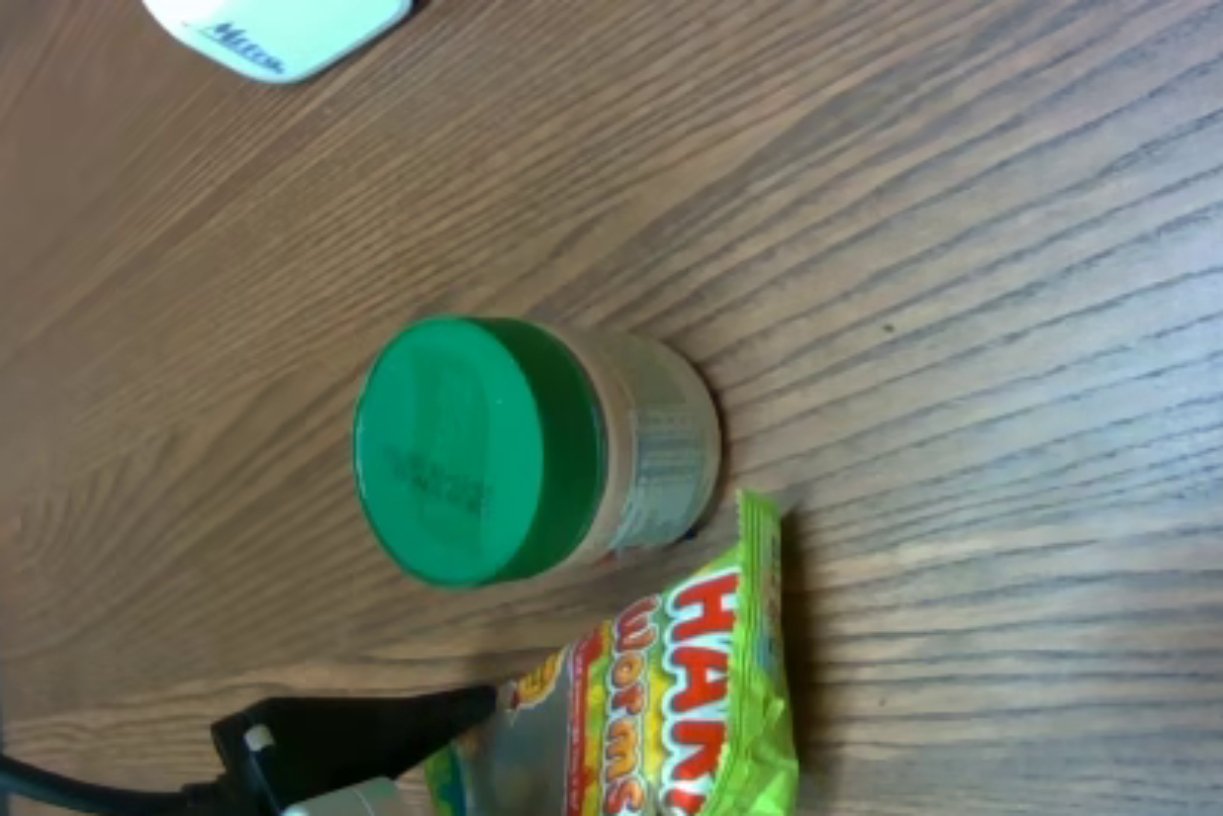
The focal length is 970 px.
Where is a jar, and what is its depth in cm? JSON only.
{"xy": [535, 428], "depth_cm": 21.4}
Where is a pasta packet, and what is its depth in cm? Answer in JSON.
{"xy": [612, 790], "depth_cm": 23.9}
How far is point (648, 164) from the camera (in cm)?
28.8
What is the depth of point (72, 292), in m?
0.508
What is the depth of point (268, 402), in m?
0.413
